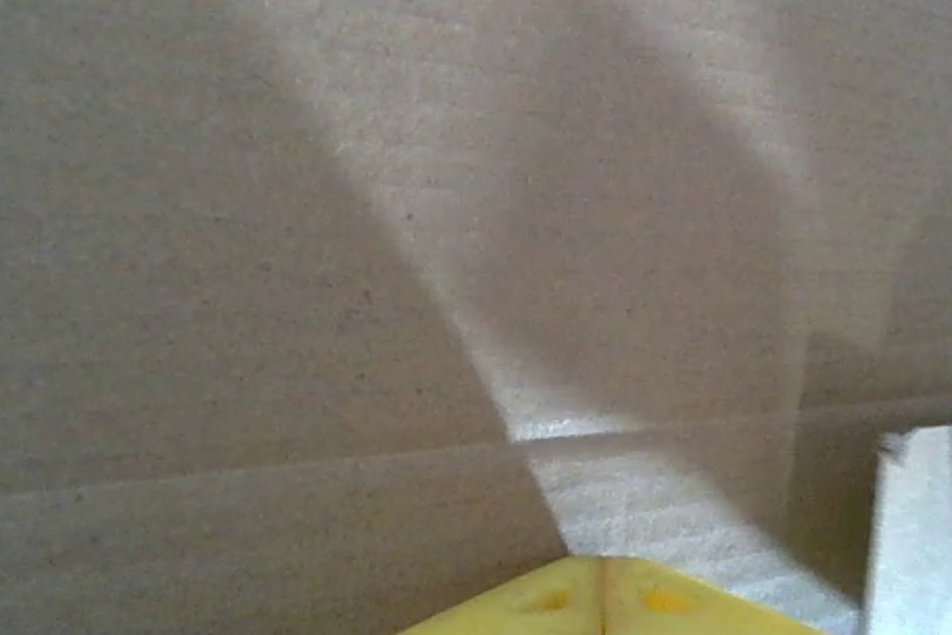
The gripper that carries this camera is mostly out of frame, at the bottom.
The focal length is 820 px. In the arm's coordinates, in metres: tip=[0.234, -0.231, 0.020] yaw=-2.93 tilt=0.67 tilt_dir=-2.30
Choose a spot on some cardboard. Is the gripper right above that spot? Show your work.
Cardboard: pixel (406, 140)
Going straight down, the gripper lands at: (592, 598)
Offset right in the picture ≈ -0.022 m
Offset up in the picture ≈ 0.052 m
Picture right, in the arm's axes = (cos(yaw), sin(yaw)) = (cos(-2.93), sin(-2.93)) = (-0.978, -0.210)
Picture up, in the arm's axes = (-sin(yaw), cos(yaw)) = (0.210, -0.978)
Move = offset right × picture right + offset up × picture up = -0.022 × (-0.978, -0.210) + 0.052 × (0.210, -0.978) = (0.032, -0.046) m
Target = tip + move = (0.234, -0.231) + (0.032, -0.046) = (0.266, -0.277) m
Length of the move = √(0.032² + (-0.046)²) = 0.056 m
Lined up (within 0.02 m)? 0.056 ≥ 0.02, so no
